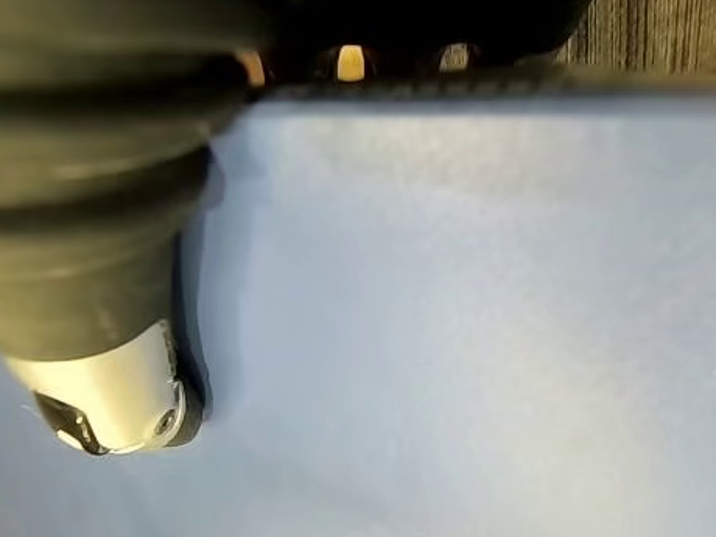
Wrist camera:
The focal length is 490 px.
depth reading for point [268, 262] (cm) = 8
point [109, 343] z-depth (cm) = 8
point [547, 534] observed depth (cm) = 9
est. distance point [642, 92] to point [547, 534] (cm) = 7
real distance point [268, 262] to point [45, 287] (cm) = 4
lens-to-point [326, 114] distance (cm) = 7
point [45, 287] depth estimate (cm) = 7
